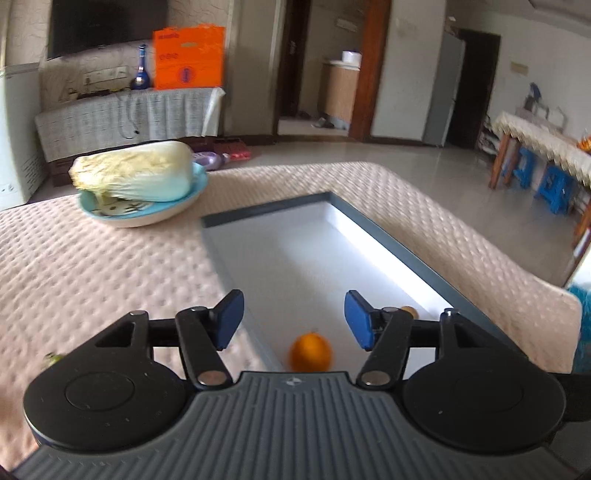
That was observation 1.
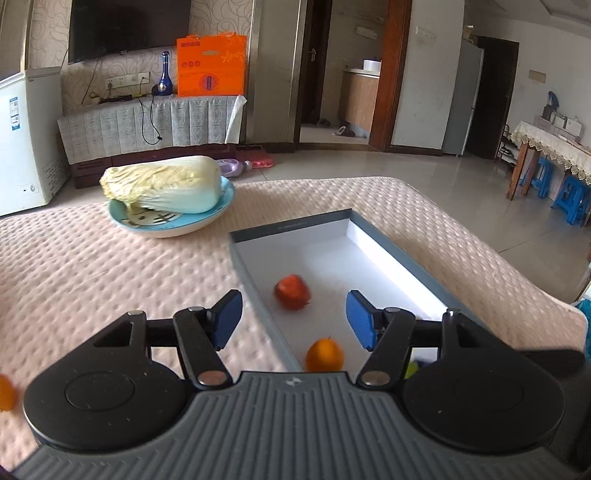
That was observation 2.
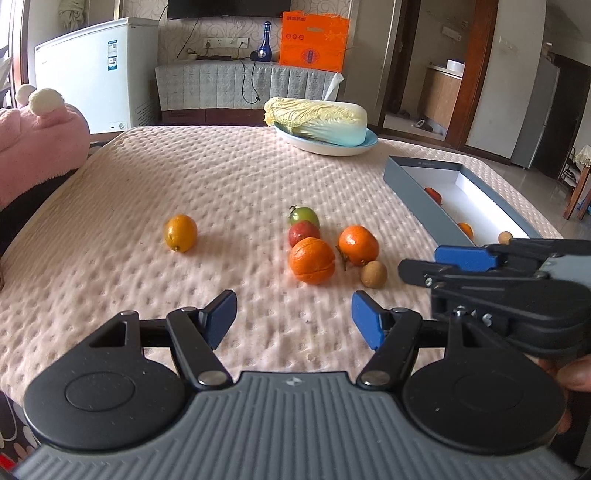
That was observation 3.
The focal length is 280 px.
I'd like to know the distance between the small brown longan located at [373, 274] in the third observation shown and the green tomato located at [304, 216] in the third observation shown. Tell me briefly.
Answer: Estimated: 9 centimetres.
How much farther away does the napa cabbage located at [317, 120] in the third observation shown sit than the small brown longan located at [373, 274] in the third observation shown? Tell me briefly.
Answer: Roughly 24 centimetres farther from the camera.
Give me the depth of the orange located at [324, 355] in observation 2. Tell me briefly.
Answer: It's roughly 20 centimetres from the lens.
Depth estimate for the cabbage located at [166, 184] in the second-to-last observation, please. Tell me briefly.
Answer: Around 35 centimetres.
